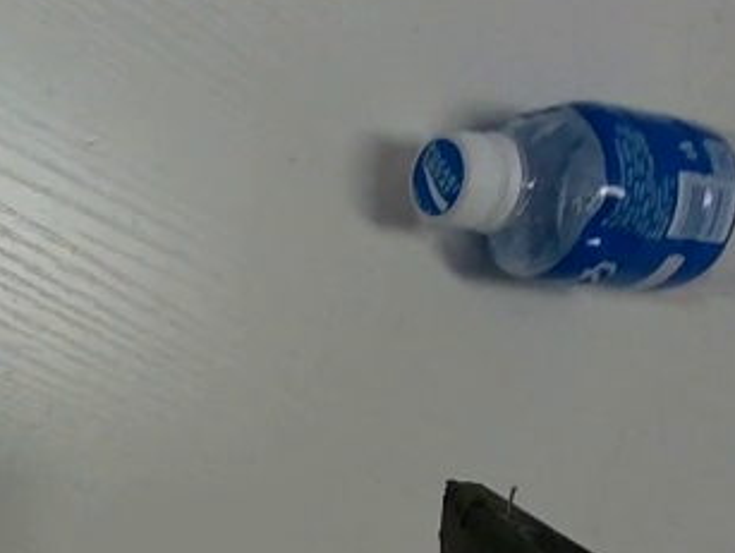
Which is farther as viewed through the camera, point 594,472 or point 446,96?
point 594,472

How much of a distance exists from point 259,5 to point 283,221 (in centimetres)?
6.6

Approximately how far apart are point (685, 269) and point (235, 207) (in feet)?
0.546

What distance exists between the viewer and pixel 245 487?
0.299 metres

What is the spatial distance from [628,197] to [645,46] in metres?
0.127

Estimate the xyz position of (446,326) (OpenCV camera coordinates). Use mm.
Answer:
(28, 19, 357)

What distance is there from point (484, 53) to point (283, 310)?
0.126 metres

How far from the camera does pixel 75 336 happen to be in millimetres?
259

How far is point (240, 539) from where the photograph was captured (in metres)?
0.299

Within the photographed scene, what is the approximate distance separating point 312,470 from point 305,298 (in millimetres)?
59

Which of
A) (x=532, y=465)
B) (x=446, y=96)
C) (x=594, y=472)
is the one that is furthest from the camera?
(x=594, y=472)

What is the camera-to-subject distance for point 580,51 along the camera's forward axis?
39.9cm

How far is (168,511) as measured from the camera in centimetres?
28.1

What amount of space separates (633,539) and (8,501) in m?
0.304

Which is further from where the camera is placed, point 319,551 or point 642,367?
point 642,367

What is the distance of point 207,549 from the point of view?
11.44 inches

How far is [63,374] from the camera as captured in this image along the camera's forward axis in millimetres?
257

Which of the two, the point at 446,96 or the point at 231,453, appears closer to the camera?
the point at 231,453

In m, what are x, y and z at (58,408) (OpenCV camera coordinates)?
(-0.087, 0.037, 0.255)

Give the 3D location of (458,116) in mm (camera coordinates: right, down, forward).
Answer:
(31, -56, 356)

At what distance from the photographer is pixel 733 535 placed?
0.504m

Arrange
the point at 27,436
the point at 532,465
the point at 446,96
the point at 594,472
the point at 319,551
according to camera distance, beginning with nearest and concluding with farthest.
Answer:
the point at 27,436 < the point at 319,551 < the point at 446,96 < the point at 532,465 < the point at 594,472

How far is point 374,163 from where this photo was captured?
0.330 metres
